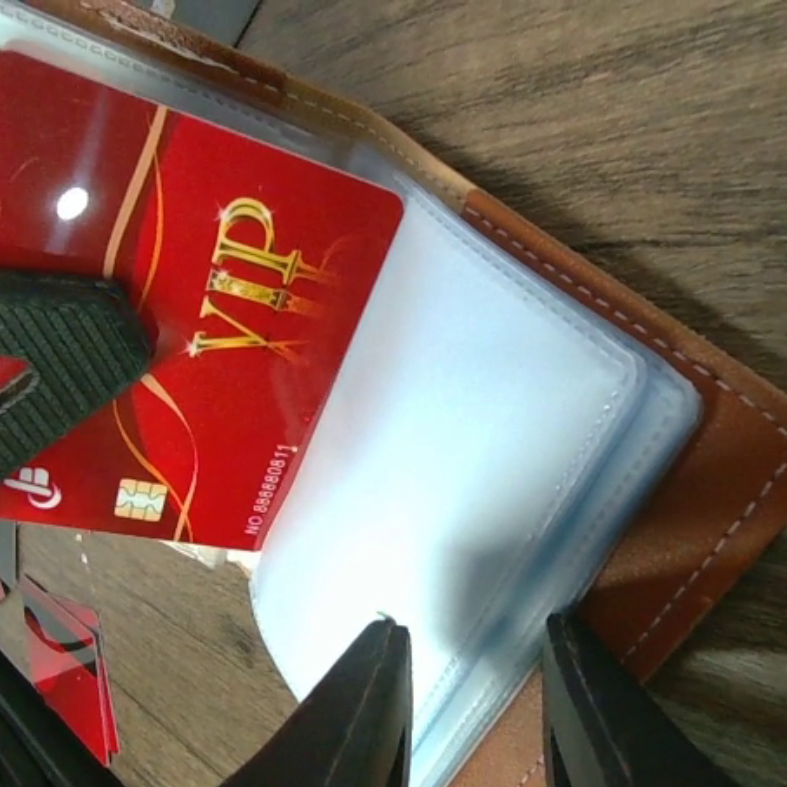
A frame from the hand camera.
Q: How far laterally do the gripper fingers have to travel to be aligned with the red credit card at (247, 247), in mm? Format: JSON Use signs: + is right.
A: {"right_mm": -35}
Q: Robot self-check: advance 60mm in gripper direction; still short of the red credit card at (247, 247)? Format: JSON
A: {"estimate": false}
